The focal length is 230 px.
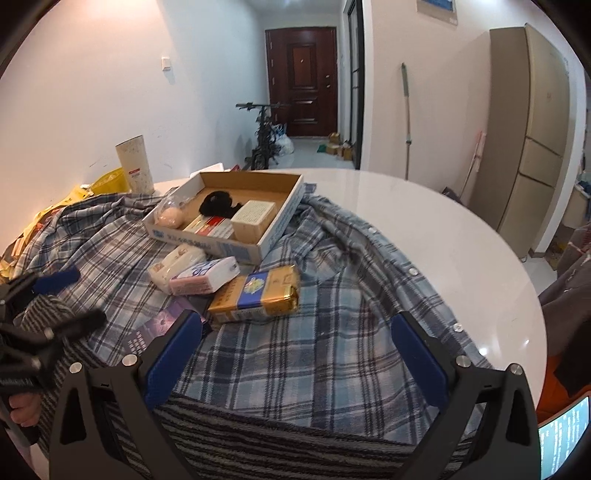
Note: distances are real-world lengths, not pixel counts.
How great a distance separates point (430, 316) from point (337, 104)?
4129 millimetres

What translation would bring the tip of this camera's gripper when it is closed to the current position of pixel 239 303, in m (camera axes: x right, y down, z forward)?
(-0.051, 0.015, 0.070)

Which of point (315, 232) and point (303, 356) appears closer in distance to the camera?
point (303, 356)

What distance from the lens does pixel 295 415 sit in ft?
0.48

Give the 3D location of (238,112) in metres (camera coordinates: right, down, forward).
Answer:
(-0.639, -1.512, 2.189)

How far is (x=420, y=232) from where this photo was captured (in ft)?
1.14

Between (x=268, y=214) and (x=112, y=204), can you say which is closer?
(x=268, y=214)

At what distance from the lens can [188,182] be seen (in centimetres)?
42.1

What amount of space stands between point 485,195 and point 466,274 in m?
1.56

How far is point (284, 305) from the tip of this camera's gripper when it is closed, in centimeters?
6.3

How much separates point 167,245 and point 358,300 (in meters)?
0.30

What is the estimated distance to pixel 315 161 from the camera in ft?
9.24

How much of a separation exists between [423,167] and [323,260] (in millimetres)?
1522

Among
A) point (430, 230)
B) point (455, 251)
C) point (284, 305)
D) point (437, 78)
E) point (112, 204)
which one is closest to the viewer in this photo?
point (284, 305)

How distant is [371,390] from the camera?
0.16 meters

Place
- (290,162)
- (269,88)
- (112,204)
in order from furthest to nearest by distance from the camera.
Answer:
1. (269,88)
2. (290,162)
3. (112,204)

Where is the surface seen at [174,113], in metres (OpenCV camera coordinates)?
(-0.777, -0.867, 1.136)

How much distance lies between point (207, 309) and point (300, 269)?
0.11m

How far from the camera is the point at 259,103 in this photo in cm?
288.3

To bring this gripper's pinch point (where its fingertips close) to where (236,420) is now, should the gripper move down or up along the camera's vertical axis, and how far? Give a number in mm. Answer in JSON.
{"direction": "down", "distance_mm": 77}

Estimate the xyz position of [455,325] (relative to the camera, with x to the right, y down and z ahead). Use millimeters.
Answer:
(179, 87, 194)

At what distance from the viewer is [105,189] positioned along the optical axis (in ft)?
1.41

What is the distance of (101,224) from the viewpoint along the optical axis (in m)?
0.37

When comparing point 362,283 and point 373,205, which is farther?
point 373,205

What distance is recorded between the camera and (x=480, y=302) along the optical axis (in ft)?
0.73

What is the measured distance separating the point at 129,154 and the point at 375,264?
0.59 meters

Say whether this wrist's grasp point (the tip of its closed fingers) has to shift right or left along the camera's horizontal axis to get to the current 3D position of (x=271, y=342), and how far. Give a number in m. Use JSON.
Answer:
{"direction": "left", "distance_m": 0.023}
